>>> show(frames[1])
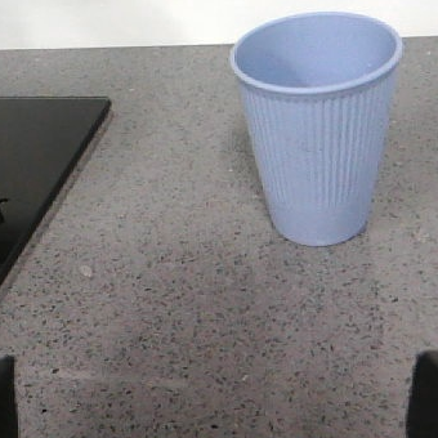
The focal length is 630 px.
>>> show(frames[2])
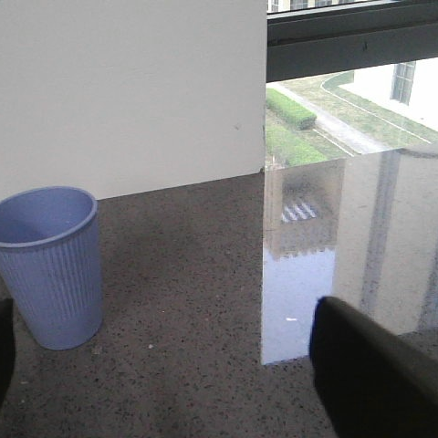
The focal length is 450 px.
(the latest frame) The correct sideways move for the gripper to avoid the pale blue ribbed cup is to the right.
